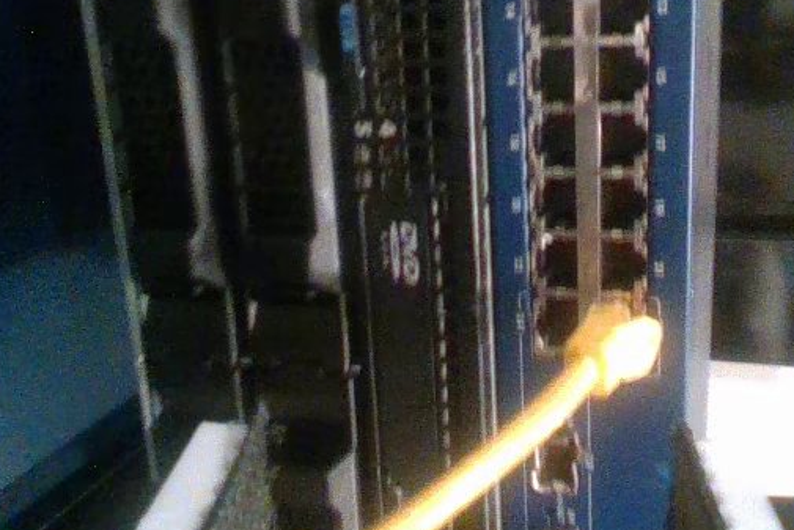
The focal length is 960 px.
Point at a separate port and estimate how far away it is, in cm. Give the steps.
Location: (554, 474)
Edges: (535, 458), (577, 462)
Size in pixels = √((577 − 535)² + (462 − 458)²) = 42 px
Physical size ≈ 1.0 cm
Distance from the camera = focal length × physical size / size in pixels = 960 × 1.0 / 42 = 22.9 cm
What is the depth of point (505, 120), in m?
0.210
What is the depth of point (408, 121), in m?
0.204
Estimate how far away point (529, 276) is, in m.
0.218
